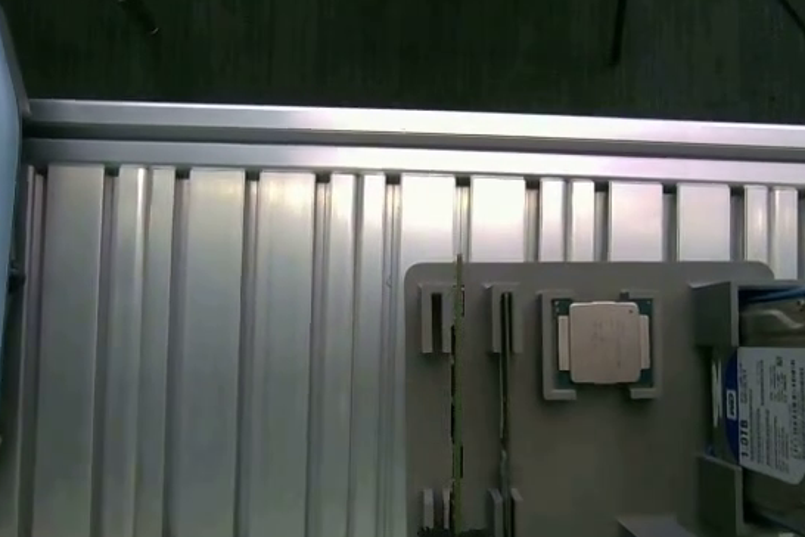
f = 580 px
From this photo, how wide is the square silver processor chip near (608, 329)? 1.7 inches
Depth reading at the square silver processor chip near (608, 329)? 12.1 inches
